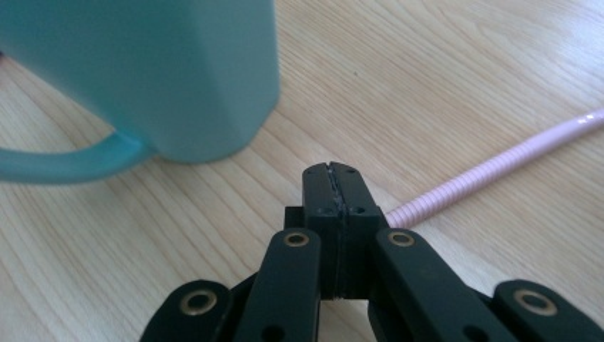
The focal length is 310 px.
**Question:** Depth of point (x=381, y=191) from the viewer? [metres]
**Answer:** Approx. 0.122 metres

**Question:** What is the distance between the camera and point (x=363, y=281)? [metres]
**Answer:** Approx. 0.078 metres

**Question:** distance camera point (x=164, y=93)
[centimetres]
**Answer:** Approx. 8.7 centimetres

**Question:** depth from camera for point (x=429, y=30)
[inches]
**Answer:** Approx. 6.1 inches

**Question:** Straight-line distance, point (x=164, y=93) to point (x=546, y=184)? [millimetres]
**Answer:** Approx. 138 millimetres

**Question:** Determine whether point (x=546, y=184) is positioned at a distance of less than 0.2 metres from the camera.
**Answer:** Yes

